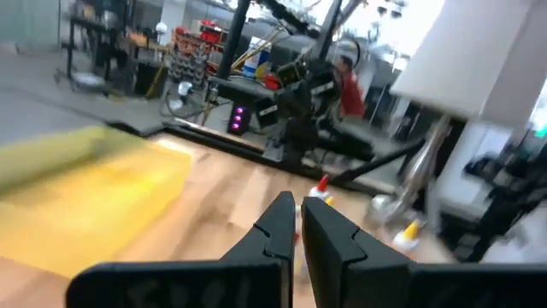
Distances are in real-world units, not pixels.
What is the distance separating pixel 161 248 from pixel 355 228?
11.10 inches

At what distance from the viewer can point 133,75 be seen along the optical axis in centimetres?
339.9

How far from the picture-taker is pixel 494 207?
77.1 centimetres

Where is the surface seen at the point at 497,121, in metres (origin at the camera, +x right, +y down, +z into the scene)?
(0.354, -0.057, 0.438)

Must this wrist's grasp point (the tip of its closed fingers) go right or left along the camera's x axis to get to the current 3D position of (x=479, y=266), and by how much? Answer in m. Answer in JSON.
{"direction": "right", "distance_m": 0.017}

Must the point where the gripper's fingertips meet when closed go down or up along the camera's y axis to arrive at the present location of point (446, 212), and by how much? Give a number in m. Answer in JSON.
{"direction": "down", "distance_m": 0.136}

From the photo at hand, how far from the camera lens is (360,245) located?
66 mm

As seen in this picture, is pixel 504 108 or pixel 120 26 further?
pixel 120 26

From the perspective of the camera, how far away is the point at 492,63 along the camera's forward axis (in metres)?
0.429

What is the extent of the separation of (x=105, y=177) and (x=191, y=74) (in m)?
3.363

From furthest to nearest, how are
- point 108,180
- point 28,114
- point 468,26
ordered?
1. point 28,114
2. point 468,26
3. point 108,180

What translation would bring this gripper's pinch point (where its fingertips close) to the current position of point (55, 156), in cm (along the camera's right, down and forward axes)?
(-31.5, -2.0, 27.0)

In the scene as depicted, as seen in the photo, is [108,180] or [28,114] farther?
[28,114]

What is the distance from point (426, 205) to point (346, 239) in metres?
0.671

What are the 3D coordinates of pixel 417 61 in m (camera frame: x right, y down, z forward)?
(0.271, -0.183, 0.525)

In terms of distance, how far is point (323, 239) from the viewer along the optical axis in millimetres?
75

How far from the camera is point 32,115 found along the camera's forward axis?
6.516 feet

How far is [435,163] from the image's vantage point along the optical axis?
0.620 metres

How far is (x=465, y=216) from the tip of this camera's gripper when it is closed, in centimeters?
85.9

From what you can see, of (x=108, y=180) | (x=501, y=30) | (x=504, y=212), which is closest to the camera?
(x=108, y=180)

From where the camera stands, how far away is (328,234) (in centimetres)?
7.2

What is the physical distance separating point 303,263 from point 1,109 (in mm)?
2575

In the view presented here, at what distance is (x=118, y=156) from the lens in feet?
1.431

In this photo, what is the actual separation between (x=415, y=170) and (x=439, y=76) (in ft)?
0.711

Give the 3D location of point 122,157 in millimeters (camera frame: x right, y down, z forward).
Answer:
(-244, 2, 438)

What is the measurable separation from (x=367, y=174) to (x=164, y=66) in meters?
3.392

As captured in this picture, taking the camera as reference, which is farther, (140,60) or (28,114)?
(140,60)
